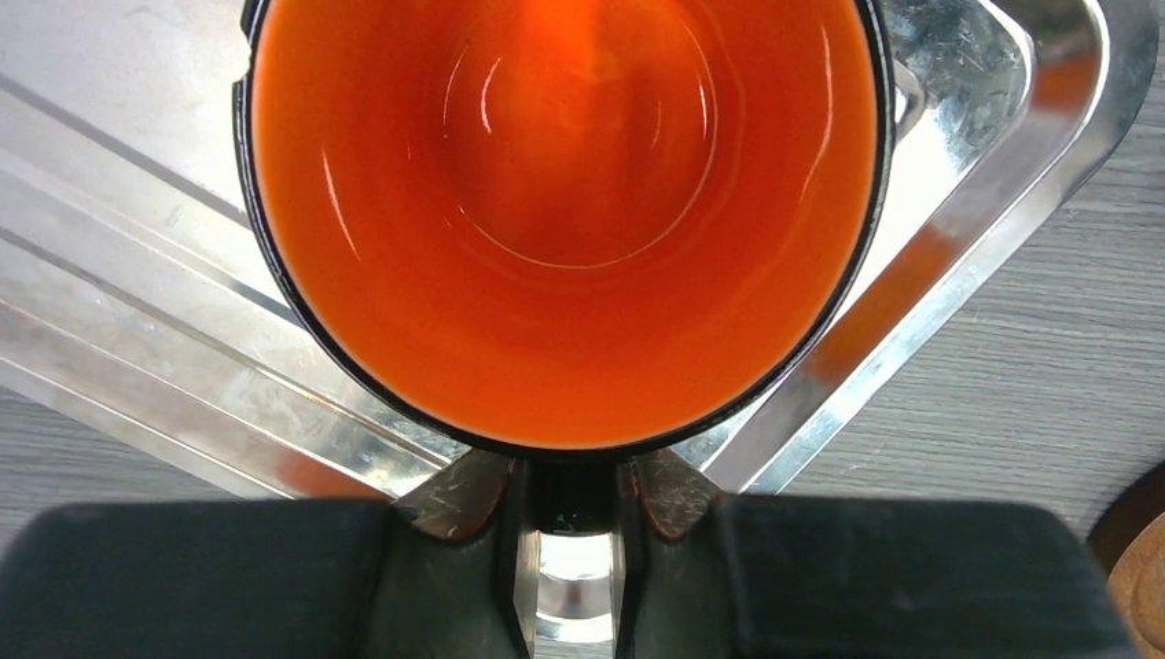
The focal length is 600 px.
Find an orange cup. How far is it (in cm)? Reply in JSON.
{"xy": [563, 184], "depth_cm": 15.1}
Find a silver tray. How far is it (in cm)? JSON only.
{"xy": [155, 343], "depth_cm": 18.9}
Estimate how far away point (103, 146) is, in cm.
16.4
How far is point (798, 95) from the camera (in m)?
0.102
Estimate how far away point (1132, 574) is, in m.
0.202
